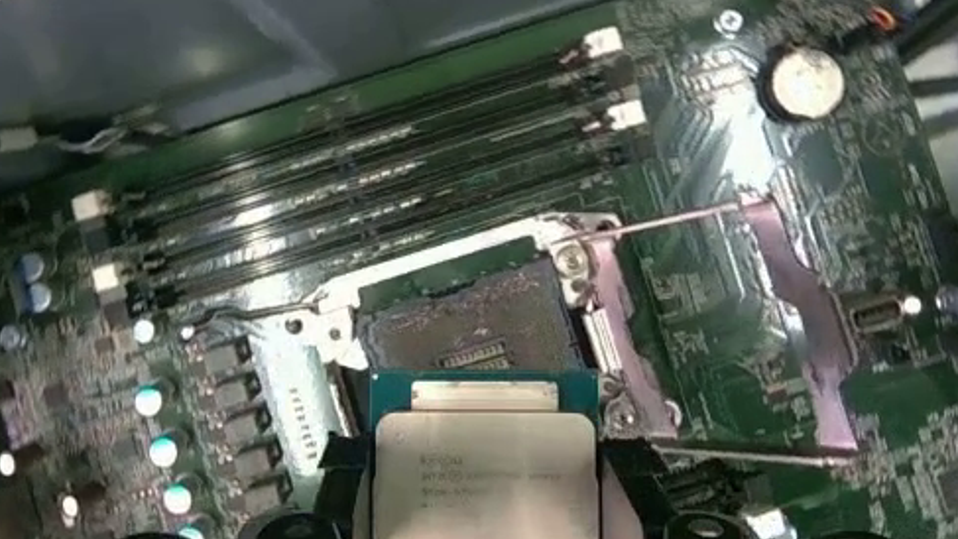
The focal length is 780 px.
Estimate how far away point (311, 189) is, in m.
0.229
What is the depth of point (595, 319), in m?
0.219
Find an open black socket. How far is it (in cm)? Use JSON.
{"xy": [459, 335], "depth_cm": 22.3}
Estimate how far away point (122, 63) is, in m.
0.162
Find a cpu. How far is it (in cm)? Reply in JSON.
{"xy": [484, 496], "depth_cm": 14.4}
